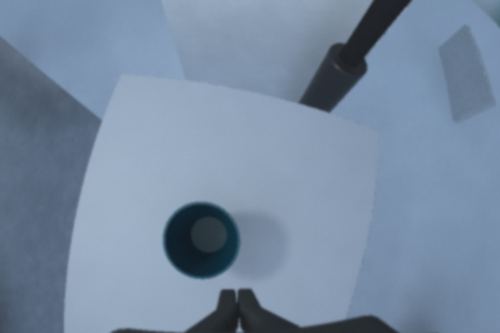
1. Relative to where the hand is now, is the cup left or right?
Left
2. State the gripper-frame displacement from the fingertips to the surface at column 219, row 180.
15 millimeters to the left / 93 millimeters up / 247 millimeters forward
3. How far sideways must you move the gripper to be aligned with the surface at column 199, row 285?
47 millimeters to the left
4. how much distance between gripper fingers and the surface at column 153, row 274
~276 millimeters
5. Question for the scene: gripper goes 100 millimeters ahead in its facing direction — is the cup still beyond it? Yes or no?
Yes
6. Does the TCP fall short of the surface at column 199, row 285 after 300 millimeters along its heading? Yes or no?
No
